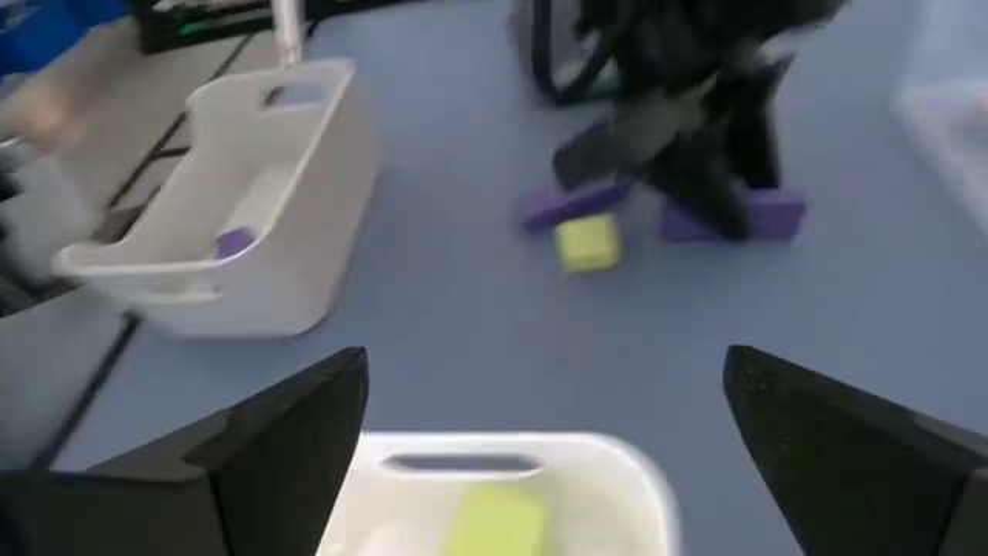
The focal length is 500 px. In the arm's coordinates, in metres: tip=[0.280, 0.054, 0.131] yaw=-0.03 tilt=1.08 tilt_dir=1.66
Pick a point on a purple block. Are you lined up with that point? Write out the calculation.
Purple block: pixel (553, 206)
Spot straight below the gripper: (578, 478)
Error right in the image ≈ -0.002 m
Error up in the image ≈ 0.189 m
Image right, in the arm's axes = (cos(yaw), sin(yaw)) = (cos(-0.03), sin(-0.03)) = (1.000, -0.030)
Image up, in the arm's axes = (-sin(yaw), cos(yaw)) = (0.030, 1.000)
Move = error right × image right + error up × image up = -0.002 × (1.000, -0.030) + 0.189 × (0.030, 1.000) = (0.004, 0.189) m
Target = tip + move = (0.280, 0.054) + (0.004, 0.189) = (0.284, 0.243) m
Distance to move = √(0.004² + 0.189²) = 0.189 m
Lined up (within 0.02 m)? 0.189 ≥ 0.02, so no
